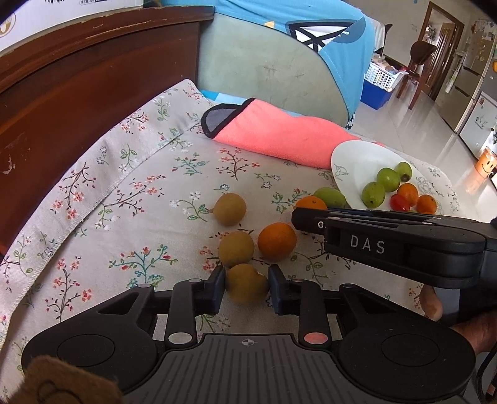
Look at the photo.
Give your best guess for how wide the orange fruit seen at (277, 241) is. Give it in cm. Around 3.2 cm across.
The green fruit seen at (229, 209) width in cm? I'd estimate 2.7 cm.
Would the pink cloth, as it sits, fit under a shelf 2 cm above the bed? no
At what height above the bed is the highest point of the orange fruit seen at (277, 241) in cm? Its top is 2.6 cm up.
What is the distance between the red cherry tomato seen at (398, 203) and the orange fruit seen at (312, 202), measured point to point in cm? I'd say 13.4 cm.
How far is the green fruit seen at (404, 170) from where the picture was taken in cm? 28.2 cm.
